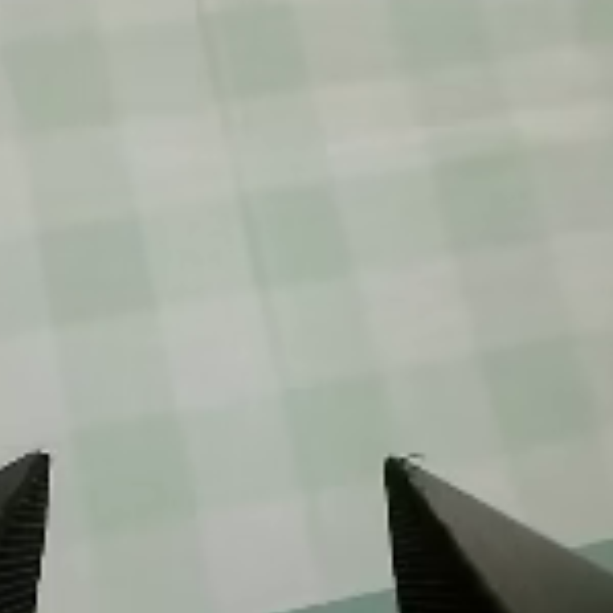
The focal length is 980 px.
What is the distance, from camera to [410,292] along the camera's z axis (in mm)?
376

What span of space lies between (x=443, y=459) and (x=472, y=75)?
0.153 metres

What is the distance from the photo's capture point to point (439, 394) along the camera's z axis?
36.9 cm

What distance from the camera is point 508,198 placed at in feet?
1.280

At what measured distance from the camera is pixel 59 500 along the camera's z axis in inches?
13.36

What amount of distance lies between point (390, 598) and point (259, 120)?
7.30 inches

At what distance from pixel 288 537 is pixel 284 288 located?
0.092m

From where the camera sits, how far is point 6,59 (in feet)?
1.223

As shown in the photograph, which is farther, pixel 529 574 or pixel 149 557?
pixel 149 557

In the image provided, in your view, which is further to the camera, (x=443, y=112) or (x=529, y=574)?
(x=443, y=112)

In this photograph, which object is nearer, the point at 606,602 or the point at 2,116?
the point at 606,602

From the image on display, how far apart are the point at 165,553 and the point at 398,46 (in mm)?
217

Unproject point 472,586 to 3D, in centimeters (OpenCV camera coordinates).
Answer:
(1.5, 2.5, 8.9)

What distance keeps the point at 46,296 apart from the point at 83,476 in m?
0.067

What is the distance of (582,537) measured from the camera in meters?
0.366

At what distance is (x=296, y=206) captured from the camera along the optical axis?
1.236 ft

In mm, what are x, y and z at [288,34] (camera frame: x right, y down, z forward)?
(-7, -107, 392)

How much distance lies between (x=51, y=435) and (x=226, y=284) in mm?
85

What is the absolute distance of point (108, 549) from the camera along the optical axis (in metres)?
0.338

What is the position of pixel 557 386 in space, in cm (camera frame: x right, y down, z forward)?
(9.4, 3.0, 37.7)

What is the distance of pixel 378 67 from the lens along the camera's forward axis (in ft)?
1.295
